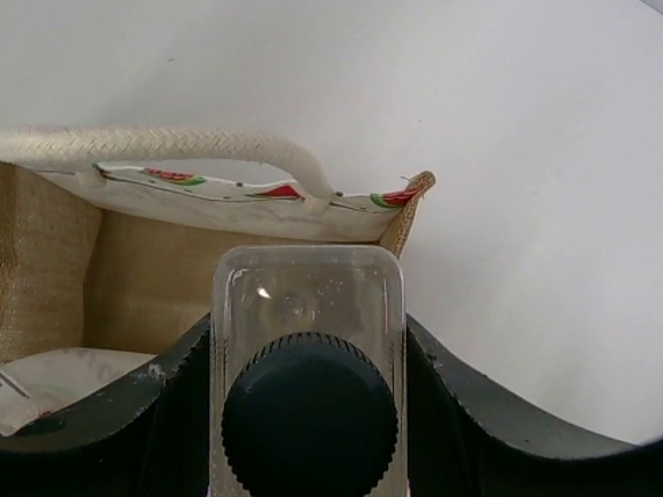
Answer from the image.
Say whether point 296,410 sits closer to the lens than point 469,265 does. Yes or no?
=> yes
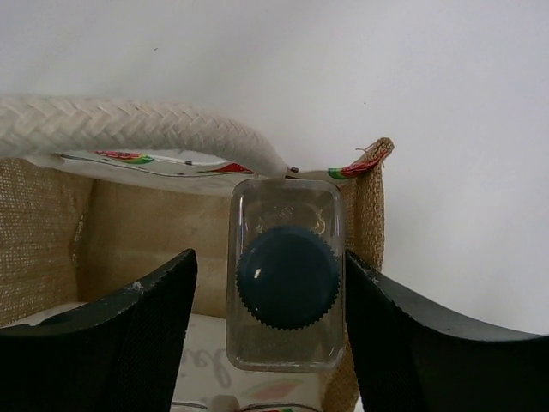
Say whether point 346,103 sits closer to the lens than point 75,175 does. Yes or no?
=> no
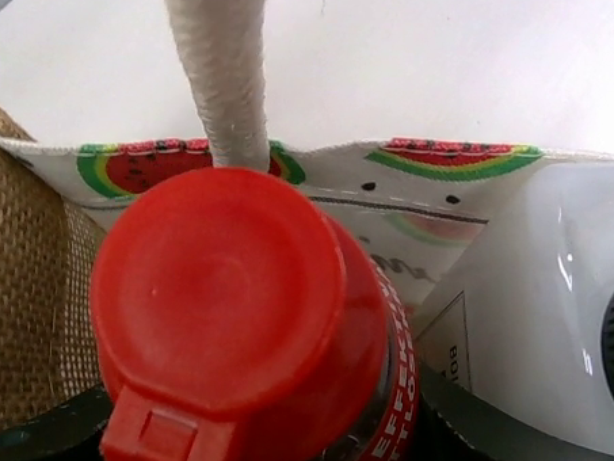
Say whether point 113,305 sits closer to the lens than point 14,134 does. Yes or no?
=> yes
